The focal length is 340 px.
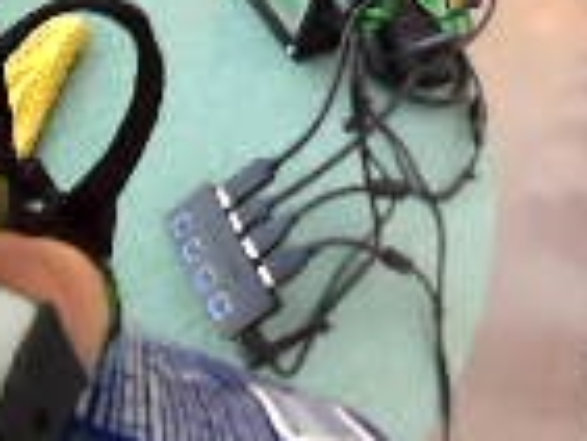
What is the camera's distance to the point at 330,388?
206 mm

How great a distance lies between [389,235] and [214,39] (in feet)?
0.676

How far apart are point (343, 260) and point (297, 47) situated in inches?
6.64

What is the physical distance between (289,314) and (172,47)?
21.5 cm

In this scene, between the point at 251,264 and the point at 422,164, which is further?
the point at 422,164

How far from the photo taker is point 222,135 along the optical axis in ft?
0.777

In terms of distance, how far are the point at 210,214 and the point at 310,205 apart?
0.189 ft

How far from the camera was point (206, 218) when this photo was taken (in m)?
0.195

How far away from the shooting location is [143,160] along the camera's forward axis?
21.9 centimetres

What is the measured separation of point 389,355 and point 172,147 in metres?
0.207

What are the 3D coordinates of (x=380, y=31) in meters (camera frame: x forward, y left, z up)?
(0.273, -0.068, 0.173)

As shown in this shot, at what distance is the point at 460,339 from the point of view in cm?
23.5

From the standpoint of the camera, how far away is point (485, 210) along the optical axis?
26.5 cm

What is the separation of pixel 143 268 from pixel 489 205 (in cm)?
27.6

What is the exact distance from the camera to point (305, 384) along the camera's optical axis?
0.203 metres

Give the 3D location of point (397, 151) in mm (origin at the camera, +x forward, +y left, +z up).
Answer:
(259, -81, 56)

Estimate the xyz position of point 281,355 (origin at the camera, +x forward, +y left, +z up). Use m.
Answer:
(0.190, 0.010, -0.077)

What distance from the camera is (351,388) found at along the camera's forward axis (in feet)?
0.688

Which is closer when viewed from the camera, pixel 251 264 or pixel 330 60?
pixel 251 264

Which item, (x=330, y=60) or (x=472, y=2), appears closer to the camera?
(x=472, y=2)

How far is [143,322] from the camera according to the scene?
19.4cm
